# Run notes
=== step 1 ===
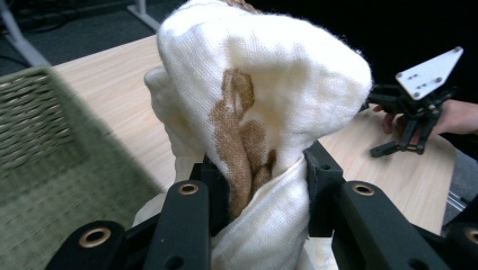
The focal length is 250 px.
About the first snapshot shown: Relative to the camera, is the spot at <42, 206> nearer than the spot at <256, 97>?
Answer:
No.
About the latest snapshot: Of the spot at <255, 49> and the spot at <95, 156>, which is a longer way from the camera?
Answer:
spot at <95, 156>
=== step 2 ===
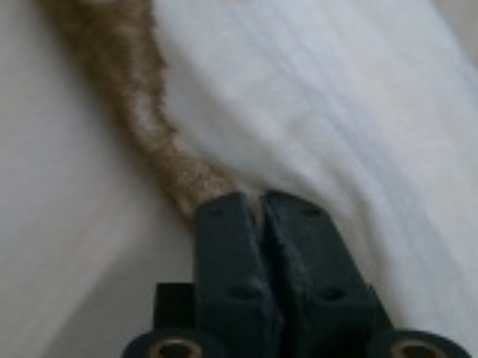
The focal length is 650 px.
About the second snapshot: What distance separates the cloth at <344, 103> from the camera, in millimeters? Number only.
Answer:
118
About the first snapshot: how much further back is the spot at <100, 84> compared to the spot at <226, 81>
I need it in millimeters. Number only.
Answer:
309
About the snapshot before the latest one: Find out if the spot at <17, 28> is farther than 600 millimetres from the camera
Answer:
Yes.
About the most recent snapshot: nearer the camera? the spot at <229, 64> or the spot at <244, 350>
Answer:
spot at <244, 350>
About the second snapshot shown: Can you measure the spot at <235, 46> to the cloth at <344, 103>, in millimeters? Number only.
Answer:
22
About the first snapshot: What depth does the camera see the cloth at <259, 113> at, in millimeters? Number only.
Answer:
82
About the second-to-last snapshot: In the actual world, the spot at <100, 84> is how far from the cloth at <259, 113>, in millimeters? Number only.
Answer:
384
